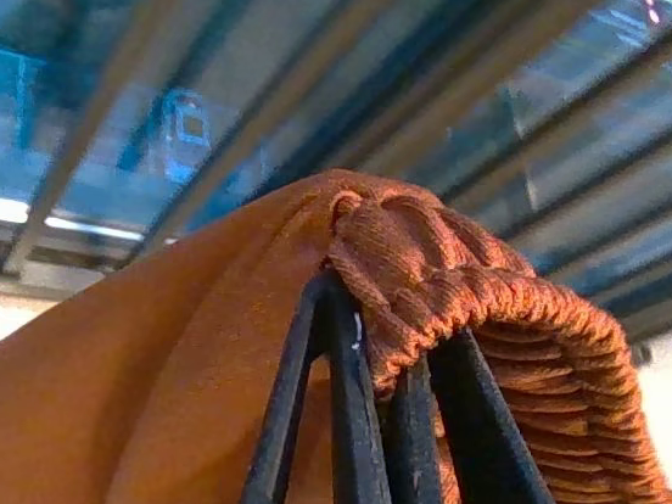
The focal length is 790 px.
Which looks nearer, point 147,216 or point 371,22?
point 371,22

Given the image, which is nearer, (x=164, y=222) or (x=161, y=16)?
(x=161, y=16)

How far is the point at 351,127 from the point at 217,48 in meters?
0.18

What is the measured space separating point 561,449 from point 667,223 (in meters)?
0.97

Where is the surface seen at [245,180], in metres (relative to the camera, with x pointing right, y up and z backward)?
(-0.100, 0.075, -0.843)

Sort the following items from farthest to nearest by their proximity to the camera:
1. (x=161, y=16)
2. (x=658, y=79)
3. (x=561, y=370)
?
(x=658, y=79) > (x=161, y=16) > (x=561, y=370)

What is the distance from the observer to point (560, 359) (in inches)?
5.83

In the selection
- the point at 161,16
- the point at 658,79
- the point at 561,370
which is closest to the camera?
the point at 561,370

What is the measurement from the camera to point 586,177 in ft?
3.00

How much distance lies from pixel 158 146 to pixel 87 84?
120 millimetres

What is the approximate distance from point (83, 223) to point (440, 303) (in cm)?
85.3

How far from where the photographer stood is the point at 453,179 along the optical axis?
0.87 meters

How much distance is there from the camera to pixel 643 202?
3.340 ft

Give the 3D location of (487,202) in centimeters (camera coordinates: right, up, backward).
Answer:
(17.0, 5.6, -93.1)

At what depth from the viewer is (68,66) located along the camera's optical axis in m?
0.66

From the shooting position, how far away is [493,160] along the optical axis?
2.746ft

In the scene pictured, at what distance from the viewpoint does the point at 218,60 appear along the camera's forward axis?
0.67 metres

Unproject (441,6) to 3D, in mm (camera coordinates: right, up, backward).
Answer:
(81, 195, -655)

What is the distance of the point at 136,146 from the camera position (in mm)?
779

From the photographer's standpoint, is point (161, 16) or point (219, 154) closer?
point (161, 16)

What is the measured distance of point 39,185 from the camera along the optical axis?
815 mm

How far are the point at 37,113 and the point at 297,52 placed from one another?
24.3cm
